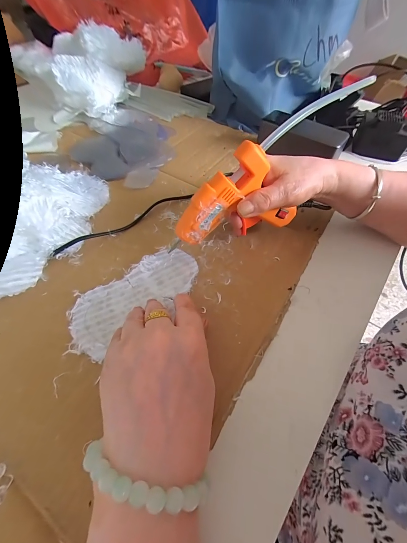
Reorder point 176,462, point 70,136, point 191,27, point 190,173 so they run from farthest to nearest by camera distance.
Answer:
point 191,27 → point 70,136 → point 190,173 → point 176,462

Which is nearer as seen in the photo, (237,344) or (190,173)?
(237,344)

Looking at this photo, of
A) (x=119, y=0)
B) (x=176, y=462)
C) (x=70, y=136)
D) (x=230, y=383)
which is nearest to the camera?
(x=176, y=462)

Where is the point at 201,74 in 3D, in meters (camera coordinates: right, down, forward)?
(-0.004, -0.539, 0.644)

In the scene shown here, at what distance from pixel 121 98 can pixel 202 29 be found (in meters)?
0.465

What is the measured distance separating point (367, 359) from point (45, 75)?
769 mm

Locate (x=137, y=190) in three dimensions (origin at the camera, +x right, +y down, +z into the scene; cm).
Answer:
(-9.8, -11.9, 34.8)

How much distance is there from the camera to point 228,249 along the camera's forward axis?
0.939 ft

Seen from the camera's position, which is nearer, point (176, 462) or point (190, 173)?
point (176, 462)

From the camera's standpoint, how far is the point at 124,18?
59.7 centimetres

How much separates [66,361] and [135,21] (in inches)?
32.56

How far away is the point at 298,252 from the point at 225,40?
35.5cm

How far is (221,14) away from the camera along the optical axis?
0.344 m

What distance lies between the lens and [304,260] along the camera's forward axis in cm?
28.5

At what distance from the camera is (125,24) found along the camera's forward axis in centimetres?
60.6

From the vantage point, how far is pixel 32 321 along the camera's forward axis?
234mm

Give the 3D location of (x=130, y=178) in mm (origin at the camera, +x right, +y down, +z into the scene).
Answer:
(-110, -140, 356)

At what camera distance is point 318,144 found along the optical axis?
13.78 inches

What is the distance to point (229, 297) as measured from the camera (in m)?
0.250

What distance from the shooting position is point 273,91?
0.411 meters

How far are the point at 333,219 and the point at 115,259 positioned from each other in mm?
303

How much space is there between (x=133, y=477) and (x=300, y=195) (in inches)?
10.02

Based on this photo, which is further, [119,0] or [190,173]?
[119,0]
